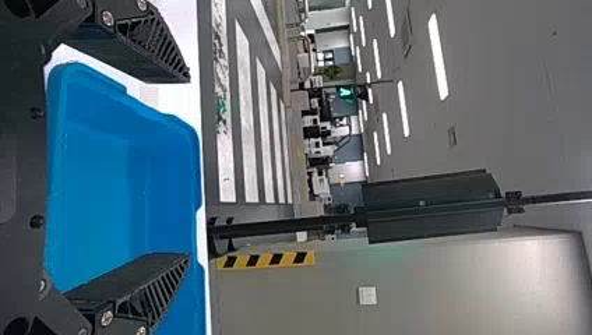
Query: Check whether the distance from the camera to the spot at pixel (441, 17) exceeds 10 feet.
Result: yep
Query: In this picture, how far from the camera is the spot at pixel (552, 182) in feet?
Result: Around 7.9 feet.
Query: Which is nearer to the camera, would you say: the spot at pixel (291, 159) or the spot at pixel (542, 176)?
Result: The spot at pixel (542, 176) is in front.
Query: Give me the direct distance from the spot at pixel (326, 260) to the spot at pixel (291, 159). Report lengths in feet.
Result: Close to 16.3 feet.
Query: How far away does the spot at pixel (326, 260) sit from the point where this was shot in feet?
Result: Approximately 7.7 feet.
Query: Estimate the distance from the camera to the spot at pixel (556, 18). Report lengths in feet.
Result: 7.3 feet, roughly.
Query: How far is the spot at pixel (265, 314) from where the picture was taken in feet?
Result: Roughly 7.7 feet.
